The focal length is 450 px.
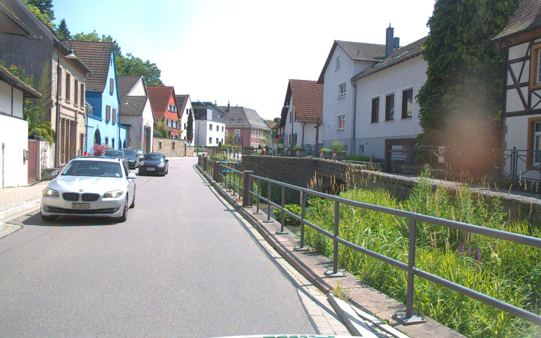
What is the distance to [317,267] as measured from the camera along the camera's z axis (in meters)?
6.49

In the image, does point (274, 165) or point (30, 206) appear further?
point (274, 165)

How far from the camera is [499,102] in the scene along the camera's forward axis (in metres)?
21.3

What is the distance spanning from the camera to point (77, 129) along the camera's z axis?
103 feet

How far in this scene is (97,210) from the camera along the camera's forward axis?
10.6 meters

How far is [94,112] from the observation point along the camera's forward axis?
4309 centimetres

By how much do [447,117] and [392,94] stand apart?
9303 mm

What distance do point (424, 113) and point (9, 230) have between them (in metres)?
19.5

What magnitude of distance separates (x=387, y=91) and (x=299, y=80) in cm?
2568

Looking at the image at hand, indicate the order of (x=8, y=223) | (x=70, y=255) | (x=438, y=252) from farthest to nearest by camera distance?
(x=8, y=223) → (x=70, y=255) → (x=438, y=252)

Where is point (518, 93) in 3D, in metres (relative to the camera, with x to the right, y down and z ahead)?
(9.68, -2.75, 18.10)

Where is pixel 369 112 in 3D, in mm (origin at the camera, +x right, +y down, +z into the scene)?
(7230, -3939, 34902)

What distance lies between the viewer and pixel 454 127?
22205mm

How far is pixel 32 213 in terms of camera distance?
1181 centimetres

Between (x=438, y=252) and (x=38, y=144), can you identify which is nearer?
(x=438, y=252)

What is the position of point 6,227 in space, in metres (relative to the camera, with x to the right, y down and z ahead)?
(-5.69, 1.23, 9.65)

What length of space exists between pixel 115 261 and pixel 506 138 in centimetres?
1696

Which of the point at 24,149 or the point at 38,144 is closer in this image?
the point at 24,149

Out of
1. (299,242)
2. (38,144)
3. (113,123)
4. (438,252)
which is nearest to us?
(438,252)

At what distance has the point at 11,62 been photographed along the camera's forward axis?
24276 mm

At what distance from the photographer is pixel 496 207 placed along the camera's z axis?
8686 mm

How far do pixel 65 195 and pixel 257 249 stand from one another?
509 centimetres

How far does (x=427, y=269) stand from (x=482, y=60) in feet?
62.6
